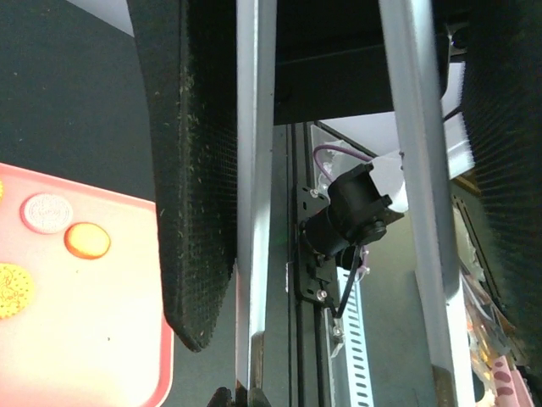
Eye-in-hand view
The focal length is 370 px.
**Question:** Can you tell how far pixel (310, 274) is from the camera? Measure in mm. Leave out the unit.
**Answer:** 508

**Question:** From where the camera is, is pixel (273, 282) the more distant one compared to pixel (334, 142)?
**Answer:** No

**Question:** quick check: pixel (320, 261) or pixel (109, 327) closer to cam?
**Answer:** pixel (109, 327)

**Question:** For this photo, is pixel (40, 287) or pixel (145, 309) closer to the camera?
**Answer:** pixel (40, 287)

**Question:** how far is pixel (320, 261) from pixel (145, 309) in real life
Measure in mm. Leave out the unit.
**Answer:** 259

